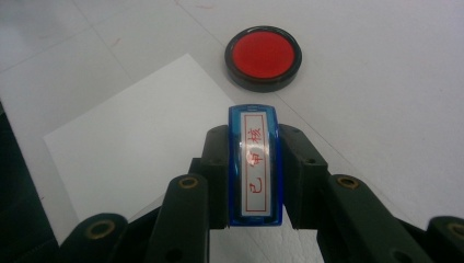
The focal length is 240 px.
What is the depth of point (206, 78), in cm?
22.1
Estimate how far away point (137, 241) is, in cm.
6.3
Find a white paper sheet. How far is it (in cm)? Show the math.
Pixel: (136, 143)
Endpoints: (67, 188), (225, 96)
Span in the image = sqrt((225 - 67)**2 + (188 - 96)**2) = 183 px
True span ~ 14.6 cm
Depth = focal length * true span / span in the image = 240 * 14.6 / 183 = 19.1 cm
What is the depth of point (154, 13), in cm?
26.2
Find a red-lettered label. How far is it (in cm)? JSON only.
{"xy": [255, 164], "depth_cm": 9.0}
